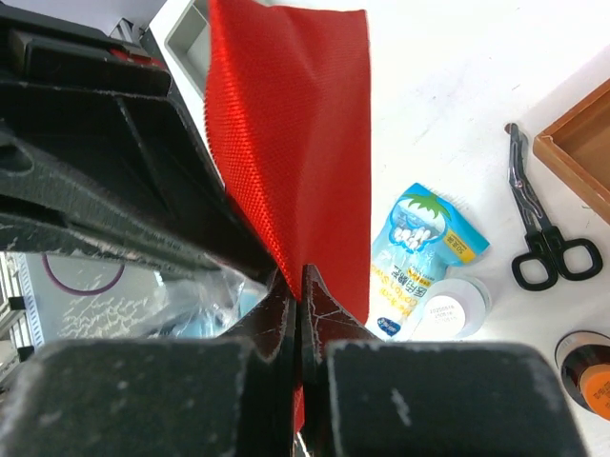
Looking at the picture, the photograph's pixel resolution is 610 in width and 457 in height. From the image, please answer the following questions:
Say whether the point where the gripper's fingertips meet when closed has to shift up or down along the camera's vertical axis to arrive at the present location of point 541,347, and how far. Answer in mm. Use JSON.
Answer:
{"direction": "down", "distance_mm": 81}

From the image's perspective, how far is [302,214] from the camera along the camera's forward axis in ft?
0.39

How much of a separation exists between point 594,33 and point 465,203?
0.17 meters

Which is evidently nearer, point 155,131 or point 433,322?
point 155,131

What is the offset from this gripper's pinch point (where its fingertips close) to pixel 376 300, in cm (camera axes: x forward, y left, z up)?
(21.9, -7.2, -5.3)

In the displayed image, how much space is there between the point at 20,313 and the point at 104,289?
0.24m

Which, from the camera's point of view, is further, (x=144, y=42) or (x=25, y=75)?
(x=144, y=42)

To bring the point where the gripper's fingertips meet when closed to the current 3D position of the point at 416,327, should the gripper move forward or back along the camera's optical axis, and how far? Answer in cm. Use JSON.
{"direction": "forward", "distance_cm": 20.5}

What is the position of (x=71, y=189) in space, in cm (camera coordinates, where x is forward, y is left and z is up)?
(10.1, 6.4, 1.1)

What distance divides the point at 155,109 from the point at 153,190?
0.04 meters

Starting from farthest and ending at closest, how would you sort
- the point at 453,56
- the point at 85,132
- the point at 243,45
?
the point at 453,56, the point at 85,132, the point at 243,45

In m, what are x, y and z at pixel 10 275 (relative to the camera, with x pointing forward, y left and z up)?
(0.741, 0.592, -0.093)

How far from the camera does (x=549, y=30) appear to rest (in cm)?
32.0

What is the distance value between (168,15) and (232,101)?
61.8 centimetres

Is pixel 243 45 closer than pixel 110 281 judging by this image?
Yes

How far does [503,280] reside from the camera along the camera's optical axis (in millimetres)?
322

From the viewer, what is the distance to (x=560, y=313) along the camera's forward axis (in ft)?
0.98

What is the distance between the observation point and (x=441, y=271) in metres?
0.34

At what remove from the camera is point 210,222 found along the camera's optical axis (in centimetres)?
12.8

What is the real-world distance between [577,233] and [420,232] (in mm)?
122

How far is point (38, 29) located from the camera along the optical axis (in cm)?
11.2

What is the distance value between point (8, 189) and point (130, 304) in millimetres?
530

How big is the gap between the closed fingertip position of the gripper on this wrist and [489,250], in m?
0.25

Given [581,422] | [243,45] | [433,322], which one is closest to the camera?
[243,45]

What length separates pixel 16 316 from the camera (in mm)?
702

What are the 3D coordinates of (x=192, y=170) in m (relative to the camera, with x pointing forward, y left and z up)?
(0.142, 0.043, 0.022)

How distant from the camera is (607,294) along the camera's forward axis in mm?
285
